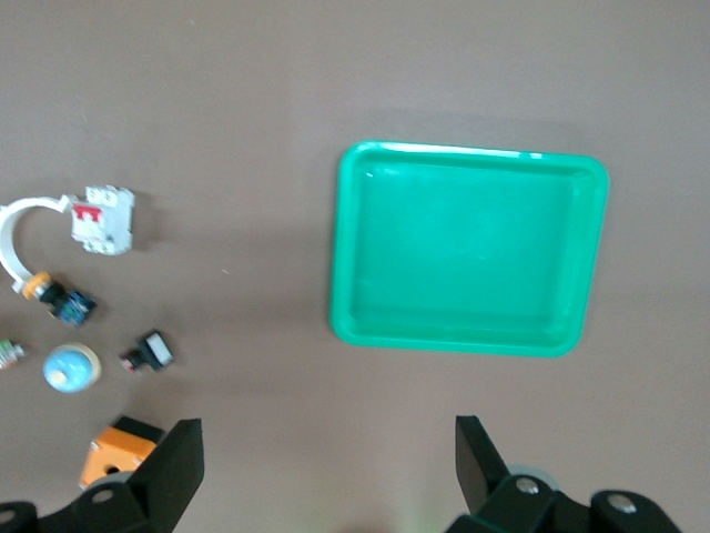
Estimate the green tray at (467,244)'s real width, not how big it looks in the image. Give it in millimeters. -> 331 mm.
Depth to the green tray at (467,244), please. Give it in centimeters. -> 56.9 cm.
